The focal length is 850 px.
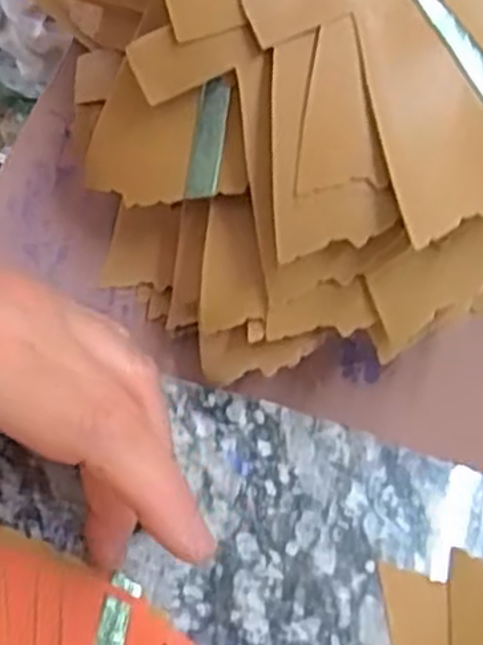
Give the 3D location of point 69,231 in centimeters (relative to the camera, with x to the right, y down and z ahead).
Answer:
(-6.6, -3.5, 32.0)

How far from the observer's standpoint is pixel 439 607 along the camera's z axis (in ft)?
0.90

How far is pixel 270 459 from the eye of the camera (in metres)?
0.29

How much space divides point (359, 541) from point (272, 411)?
0.156ft

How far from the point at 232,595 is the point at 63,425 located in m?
0.09

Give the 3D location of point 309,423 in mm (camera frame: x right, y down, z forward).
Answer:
(22, 32, 292)

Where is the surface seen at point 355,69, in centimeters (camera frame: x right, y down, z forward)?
(3.4, -7.6, 25.0)

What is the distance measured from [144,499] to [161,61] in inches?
5.22

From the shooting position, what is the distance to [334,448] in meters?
0.29

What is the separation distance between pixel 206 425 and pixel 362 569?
64 millimetres

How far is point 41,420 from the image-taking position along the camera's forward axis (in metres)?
0.22

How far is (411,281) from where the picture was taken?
0.852 ft

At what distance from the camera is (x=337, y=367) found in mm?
316

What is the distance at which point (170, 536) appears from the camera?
225 mm

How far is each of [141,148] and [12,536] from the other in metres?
0.13

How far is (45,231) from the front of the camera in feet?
1.04

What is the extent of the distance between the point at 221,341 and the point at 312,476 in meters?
0.05

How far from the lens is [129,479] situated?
21.8 cm
